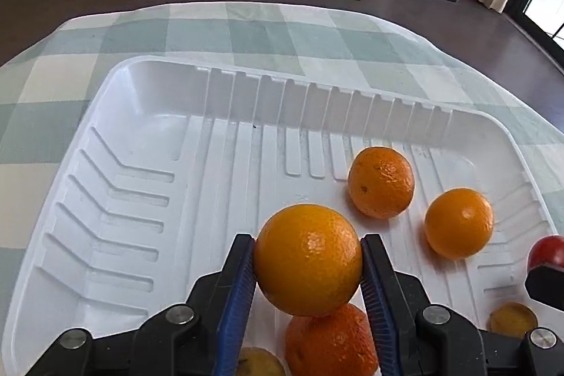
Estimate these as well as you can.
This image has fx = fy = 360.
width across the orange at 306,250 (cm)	3
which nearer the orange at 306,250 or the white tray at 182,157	orange
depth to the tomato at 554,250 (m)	0.15
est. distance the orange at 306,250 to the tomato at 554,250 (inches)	5
